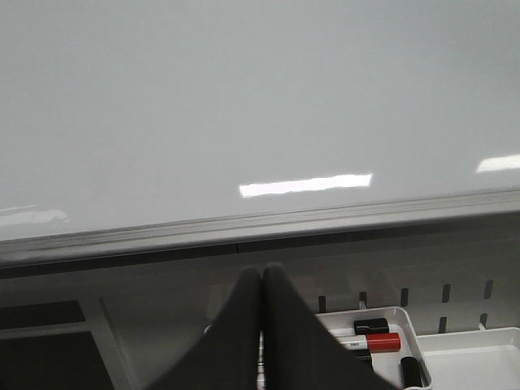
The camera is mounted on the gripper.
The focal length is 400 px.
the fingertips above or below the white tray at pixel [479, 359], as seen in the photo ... Above
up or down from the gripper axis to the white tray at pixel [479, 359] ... Down
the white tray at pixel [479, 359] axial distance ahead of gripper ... 212 millimetres
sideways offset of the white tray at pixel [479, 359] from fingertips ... Right: 218 millimetres
